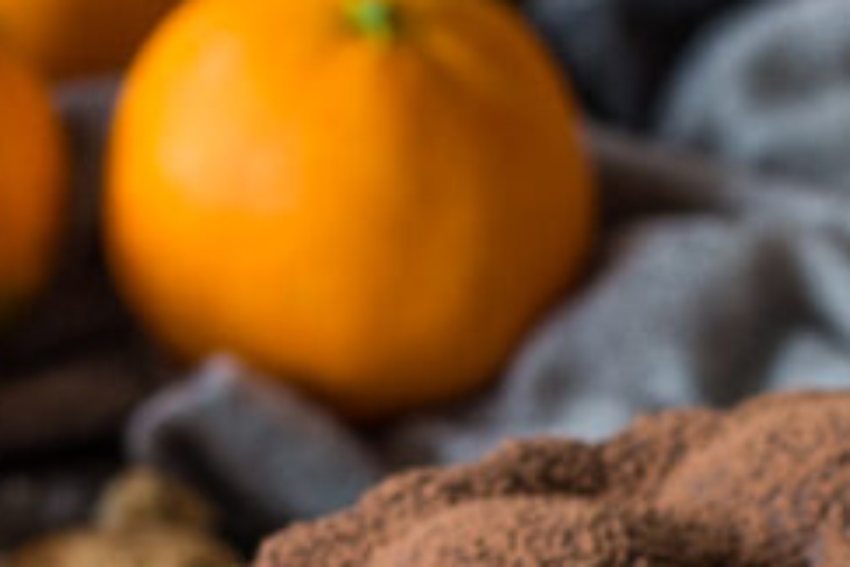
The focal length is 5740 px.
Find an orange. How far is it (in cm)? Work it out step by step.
Location: (344, 173)
Edges: (117, 117), (589, 236)
Size in the image = sqrt((589 - 117)^2 + (236 - 117)^2) = 487 px
Real size: about 6.6 cm
Distance = focal length * real size / size in the image = 5740 * 6.6 / 487 = 77.8 cm
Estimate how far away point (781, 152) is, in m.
0.842
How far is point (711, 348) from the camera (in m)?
0.795
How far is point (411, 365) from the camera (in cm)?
79.4
